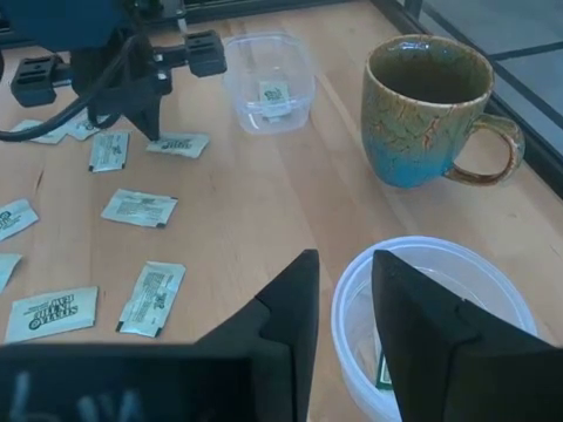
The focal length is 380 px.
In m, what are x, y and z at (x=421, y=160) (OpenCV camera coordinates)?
(0.118, -0.043, 0.313)

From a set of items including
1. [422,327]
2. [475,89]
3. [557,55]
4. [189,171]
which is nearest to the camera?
[422,327]

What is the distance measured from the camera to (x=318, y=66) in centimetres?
50.8

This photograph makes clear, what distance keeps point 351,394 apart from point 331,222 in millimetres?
145

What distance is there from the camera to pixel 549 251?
31.2 centimetres

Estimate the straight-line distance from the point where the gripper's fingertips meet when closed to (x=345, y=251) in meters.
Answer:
0.220

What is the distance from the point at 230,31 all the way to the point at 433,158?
405mm

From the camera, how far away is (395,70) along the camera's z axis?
1.091 feet

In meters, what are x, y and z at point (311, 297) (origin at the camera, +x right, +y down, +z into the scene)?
(0.007, 0.018, 0.082)

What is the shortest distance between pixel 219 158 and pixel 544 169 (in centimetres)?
32.9

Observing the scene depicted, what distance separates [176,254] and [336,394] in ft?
0.560

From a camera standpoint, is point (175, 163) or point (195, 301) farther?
point (175, 163)

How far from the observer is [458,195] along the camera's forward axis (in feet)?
1.169

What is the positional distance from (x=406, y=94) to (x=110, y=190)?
0.297 metres

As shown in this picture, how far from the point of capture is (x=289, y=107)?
40.4 cm

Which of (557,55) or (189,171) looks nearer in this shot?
(189,171)

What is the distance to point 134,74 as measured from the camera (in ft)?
0.990

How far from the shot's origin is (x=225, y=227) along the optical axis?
13.63 inches

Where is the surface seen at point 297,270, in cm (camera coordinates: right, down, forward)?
(0.4, 1.4, 9.1)

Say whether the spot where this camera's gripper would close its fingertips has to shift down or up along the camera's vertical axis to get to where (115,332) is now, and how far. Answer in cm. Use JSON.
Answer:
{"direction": "down", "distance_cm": 7.2}

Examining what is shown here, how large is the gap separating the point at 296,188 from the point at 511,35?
258.7cm

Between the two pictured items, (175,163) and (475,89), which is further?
(175,163)

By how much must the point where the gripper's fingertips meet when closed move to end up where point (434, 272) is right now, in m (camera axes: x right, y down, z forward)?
(0.080, 0.021, 0.129)

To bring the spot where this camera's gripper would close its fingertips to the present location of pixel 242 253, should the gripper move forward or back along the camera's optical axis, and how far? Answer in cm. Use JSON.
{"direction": "forward", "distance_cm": 22.0}

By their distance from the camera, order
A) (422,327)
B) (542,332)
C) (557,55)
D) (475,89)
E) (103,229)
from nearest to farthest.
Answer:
(422,327), (542,332), (475,89), (103,229), (557,55)

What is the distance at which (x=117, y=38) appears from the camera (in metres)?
0.297

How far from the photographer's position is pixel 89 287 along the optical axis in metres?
0.314
